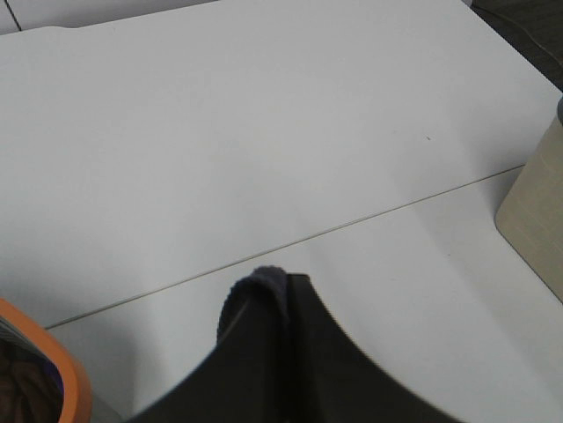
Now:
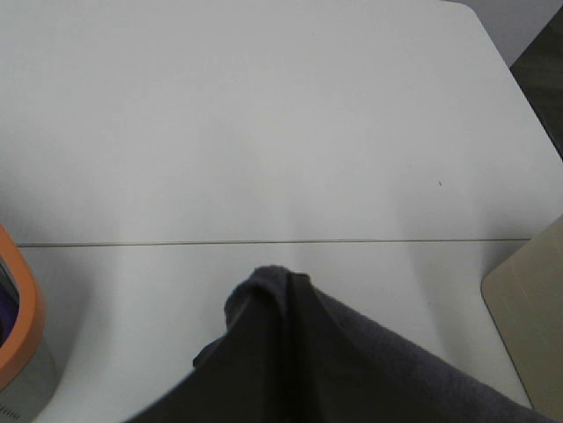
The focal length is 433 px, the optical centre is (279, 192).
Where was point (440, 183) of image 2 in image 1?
[427, 137]
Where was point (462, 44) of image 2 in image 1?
out of view
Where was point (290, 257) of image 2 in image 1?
[306, 255]
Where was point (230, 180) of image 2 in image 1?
[229, 202]
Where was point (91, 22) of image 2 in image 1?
[61, 100]
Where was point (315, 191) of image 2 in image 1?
[311, 186]
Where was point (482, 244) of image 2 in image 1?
[484, 182]
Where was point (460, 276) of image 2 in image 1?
[471, 219]
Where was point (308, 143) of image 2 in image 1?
[291, 142]
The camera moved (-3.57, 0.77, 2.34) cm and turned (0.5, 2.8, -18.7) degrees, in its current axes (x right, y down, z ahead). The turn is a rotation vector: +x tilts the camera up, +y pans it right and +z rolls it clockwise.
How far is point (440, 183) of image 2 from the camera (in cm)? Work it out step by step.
In image 1: (427, 137)
Lens distortion: small
Without the rotation = (427, 137) rotated by (-0.5, -2.8, 18.7) degrees = (413, 188)
Shift in x = 413 - 440 = -27 px
Pixels from centre = 413 - 279 = 134 px
Depth = (focal length × move right - pixels from centre × move ahead) / shift = (433 × (-3.57) - 134 × 2.34) / (-27) = (-1545.81 - 313.56) / (-27) = -1859.37 / (-27) = 68.9 cm
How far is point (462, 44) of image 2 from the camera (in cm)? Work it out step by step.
In image 1: out of view, so can't triangulate
Estimated depth ≈ 92.2 cm
